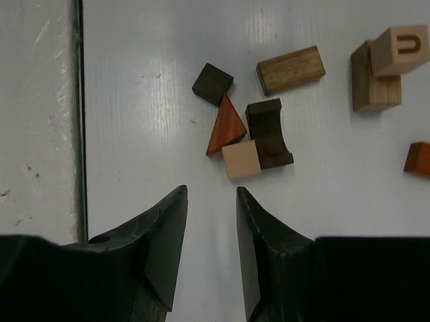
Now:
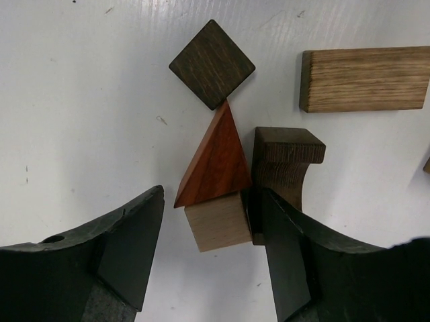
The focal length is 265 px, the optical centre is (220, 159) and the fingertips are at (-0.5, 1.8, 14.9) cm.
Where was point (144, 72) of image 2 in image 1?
[179, 99]
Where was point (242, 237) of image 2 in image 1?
[254, 164]
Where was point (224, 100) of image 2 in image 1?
[222, 96]
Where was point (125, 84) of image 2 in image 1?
[171, 108]
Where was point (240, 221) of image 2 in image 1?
[251, 154]
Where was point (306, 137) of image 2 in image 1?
[270, 99]
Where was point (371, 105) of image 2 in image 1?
[298, 78]
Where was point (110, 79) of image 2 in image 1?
[163, 107]
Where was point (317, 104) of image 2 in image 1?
[270, 86]
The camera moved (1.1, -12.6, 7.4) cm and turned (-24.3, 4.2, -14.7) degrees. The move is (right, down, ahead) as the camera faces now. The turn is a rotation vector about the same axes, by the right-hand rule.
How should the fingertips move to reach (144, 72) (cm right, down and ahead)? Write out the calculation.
Same point in image 1: (179, 99)
Lens distortion: small
Without the rotation = (179, 99) rotated by (24.3, -4.2, 14.7) degrees = (185, -56)
Parallax in y = -56 - 72 = -128 px
Pixels from centre = -56 - 159 = -215 px
Depth = (focal length · move down - pixels from centre · move ahead) / parallax = (265 · (-12.6) - (-215) · 7.4) / (-128) = (-3339 - (-1591)) / (-128) = -1748 / (-128) = 13.7 cm
Right of the camera = (x - centre x) · depth / focal length = (144 - 220) · 13.7 / 265 = -3.9 cm
Down from the camera = (y - centre y) · depth / focal length = (72 - 159) · 13.7 / 265 = -4.5 cm
Offset = (right, down, depth) - fingertips = (-3.9, -4.5, 13.7) - (-0.5, 1.8, 14.9) = (-3.4, -6.3, -1.2) cm
If I closed now, would that point be between the fingertips? no
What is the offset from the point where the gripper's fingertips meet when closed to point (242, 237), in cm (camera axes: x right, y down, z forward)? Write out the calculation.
Same point in image 1: (254, 164)
Lens distortion: small
Without the rotation = (254, 164) rotated by (24.3, -4.2, 14.7) degrees = (249, 54)
Parallax in y = 54 - 237 = -183 px
Pixels from centre = 54 - 159 = -105 px
Depth = (focal length · move down - pixels from centre · move ahead) / parallax = (265 · (-12.6) - (-105) · 7.4) / (-183) = (-3339 - (-777)) / (-183) = -2562 / (-183) = 14.0 cm
Right of the camera = (x - centre x) · depth / focal length = (242 - 220) · 14.0 / 265 = 1.2 cm
Down from the camera = (y - centre y) · depth / focal length = (237 - 159) · 14.0 / 265 = 4.1 cm
Offset = (right, down, depth) - fingertips = (1.2, 4.1, 14.0) - (-0.5, 1.8, 14.9) = (1.7, 2.3, -0.9) cm
If I closed now, would that point be between the fingertips? yes
